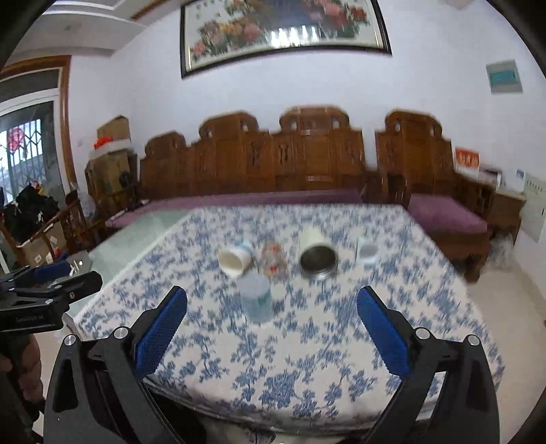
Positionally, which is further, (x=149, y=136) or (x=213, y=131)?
(x=149, y=136)

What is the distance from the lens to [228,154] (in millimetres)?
1613

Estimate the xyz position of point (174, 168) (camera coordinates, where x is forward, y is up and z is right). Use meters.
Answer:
(1.761, 0.582, -0.914)

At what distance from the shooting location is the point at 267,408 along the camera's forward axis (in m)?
0.215

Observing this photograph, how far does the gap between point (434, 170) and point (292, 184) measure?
1.151 metres

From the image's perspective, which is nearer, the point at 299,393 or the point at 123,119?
the point at 299,393

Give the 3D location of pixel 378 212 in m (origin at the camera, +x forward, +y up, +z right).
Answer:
(0.783, 0.073, 0.440)

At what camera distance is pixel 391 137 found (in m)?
1.276

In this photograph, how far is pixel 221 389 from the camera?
9.58 inches

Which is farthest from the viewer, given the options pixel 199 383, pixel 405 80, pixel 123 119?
pixel 123 119

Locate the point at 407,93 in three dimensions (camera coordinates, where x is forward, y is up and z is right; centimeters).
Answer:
(111.8, 106.6, 105.7)

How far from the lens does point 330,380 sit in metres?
0.244

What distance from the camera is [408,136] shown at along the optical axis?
1.226m

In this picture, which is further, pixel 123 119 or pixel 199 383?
pixel 123 119

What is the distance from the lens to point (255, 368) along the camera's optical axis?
0.280 meters

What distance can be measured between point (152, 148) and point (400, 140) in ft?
7.337

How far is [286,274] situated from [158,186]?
73.59 inches

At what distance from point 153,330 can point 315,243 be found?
1.304ft

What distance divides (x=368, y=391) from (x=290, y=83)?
176.5cm

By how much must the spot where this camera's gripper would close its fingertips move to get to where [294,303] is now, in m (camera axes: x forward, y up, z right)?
(0.280, -0.112, 0.045)

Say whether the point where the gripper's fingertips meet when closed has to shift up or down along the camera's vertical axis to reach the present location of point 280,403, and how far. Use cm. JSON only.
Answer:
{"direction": "down", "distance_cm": 20.6}

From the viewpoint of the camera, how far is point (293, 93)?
4.468 ft

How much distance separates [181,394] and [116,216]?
181.5 centimetres

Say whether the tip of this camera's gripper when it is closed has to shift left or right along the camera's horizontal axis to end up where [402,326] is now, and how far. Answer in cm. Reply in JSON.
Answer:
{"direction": "right", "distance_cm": 5.6}

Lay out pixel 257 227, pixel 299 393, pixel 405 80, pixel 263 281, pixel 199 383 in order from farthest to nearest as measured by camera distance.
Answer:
1. pixel 405 80
2. pixel 257 227
3. pixel 263 281
4. pixel 199 383
5. pixel 299 393

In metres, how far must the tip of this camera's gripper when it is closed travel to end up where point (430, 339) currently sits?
0.095

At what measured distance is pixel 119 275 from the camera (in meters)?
0.530
